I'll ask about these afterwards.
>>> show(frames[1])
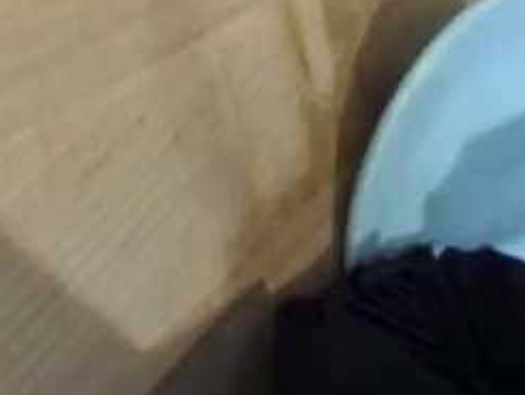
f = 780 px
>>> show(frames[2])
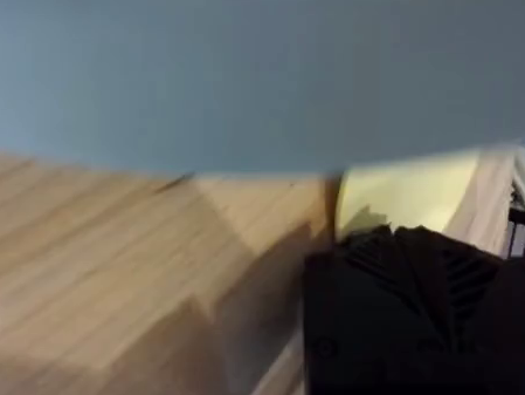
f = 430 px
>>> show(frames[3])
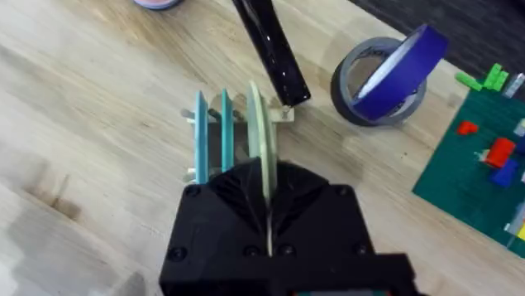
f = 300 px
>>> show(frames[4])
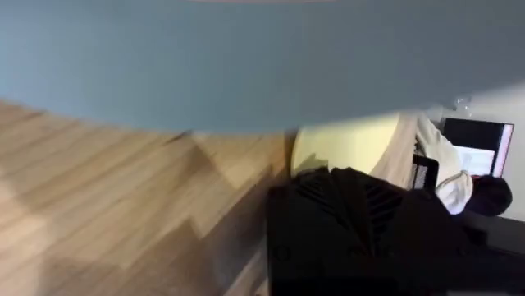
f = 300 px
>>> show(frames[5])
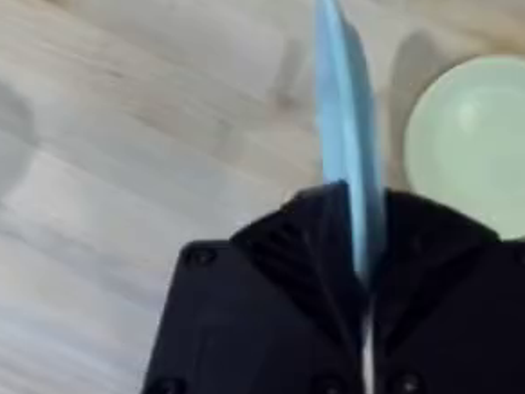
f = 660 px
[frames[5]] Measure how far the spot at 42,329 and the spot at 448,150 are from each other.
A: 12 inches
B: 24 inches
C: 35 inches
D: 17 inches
A: 12 inches
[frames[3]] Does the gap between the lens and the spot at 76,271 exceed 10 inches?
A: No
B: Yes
B: Yes
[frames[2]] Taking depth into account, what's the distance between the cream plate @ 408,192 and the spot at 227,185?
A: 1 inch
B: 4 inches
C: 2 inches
B: 4 inches
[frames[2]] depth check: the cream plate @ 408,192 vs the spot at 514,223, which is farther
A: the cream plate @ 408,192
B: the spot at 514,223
B: the spot at 514,223
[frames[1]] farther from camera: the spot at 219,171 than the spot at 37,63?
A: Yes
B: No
A: Yes
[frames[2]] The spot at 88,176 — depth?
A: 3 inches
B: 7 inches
A: 3 inches
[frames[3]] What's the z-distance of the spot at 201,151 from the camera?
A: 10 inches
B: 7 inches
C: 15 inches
A: 10 inches
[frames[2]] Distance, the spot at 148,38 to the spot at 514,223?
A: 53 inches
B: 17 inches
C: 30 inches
A: 53 inches
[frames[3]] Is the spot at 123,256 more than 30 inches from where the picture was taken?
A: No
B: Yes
A: No
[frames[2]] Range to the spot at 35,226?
3 inches
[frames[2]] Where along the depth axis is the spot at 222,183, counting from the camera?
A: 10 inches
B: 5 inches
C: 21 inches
B: 5 inches
